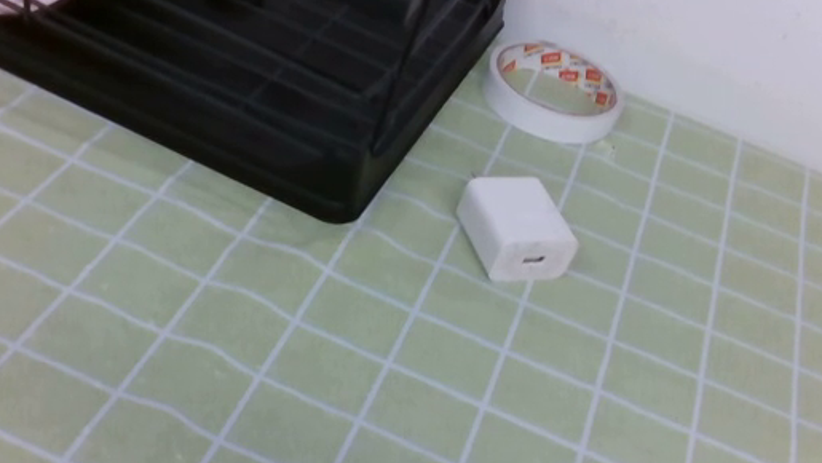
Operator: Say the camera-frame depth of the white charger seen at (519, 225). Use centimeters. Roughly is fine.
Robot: 50 cm from the camera.
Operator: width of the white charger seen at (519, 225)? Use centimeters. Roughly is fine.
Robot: Looks like 5 cm.
